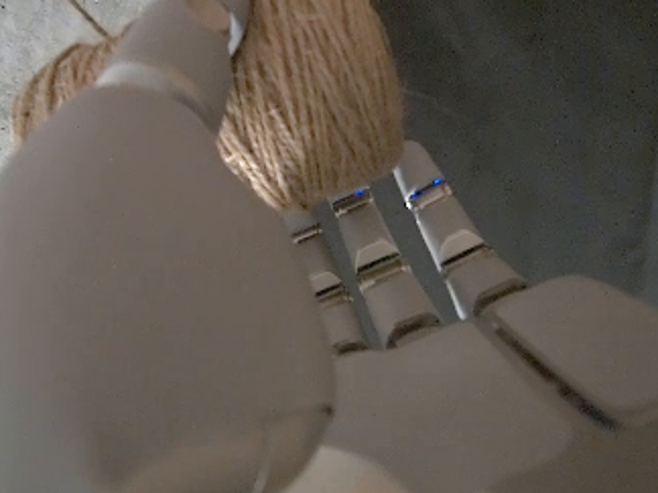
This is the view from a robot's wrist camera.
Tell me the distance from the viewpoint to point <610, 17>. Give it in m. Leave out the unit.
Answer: 0.348
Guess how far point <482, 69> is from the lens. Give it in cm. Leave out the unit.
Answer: 43.0
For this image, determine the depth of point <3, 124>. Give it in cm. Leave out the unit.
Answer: 68.2
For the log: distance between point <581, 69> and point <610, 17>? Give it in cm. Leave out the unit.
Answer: 3.5
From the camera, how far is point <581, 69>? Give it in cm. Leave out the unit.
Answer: 36.8
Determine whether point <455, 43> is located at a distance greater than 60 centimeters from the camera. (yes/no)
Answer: No
